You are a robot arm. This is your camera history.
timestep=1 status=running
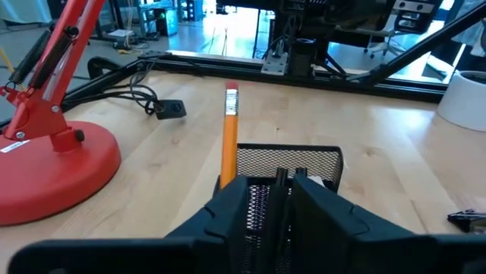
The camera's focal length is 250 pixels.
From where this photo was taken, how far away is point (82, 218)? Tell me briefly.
Around 22.4 cm.
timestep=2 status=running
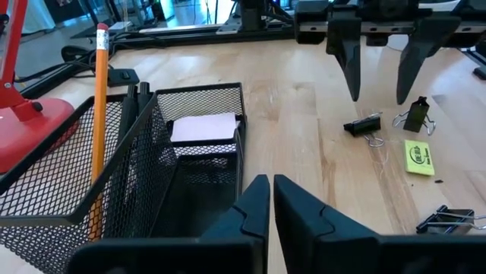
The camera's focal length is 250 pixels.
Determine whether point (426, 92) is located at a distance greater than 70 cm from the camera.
nope
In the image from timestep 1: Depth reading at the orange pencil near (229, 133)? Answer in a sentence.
The depth is 15.0 cm.
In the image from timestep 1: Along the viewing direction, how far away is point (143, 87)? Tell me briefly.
43.3 cm, roughly.
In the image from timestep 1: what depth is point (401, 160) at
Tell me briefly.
About 31.8 cm from the camera.
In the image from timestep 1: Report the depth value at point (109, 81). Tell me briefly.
Roughly 46.0 cm from the viewpoint.
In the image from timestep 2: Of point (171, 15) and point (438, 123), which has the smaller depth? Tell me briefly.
Point (438, 123).
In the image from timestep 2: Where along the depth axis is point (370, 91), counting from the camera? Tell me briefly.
About 33.1 cm from the camera.
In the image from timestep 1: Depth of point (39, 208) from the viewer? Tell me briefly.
Around 21.5 cm.
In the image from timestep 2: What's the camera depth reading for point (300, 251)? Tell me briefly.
Looks like 7.0 cm.
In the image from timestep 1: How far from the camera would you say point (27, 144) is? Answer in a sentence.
It's 26.5 cm away.
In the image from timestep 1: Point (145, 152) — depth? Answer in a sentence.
Point (145, 152) sits about 30.5 cm away.
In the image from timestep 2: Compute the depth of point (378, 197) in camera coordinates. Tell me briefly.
Somewhere near 20.2 cm.
